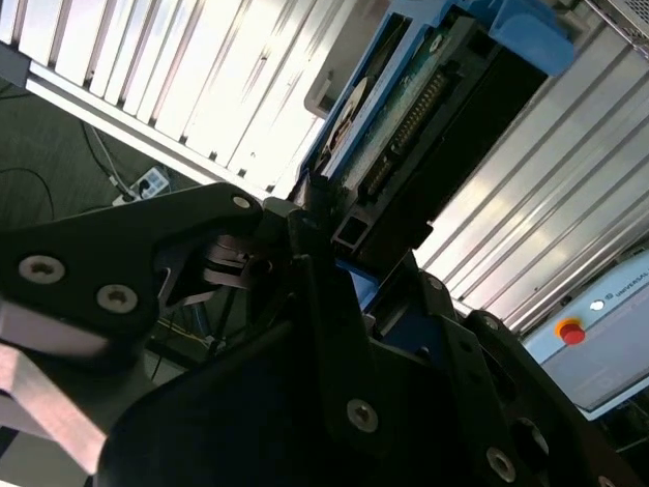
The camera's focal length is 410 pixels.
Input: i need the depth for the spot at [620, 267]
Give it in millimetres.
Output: 524 mm.
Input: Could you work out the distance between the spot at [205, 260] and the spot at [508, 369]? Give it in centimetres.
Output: 8.7 cm.
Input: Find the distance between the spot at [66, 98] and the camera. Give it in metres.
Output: 0.469 m.
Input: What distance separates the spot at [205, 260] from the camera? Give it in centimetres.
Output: 10.9 cm.
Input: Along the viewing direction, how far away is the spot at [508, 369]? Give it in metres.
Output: 0.112 m.
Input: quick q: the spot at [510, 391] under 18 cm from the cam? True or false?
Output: True.
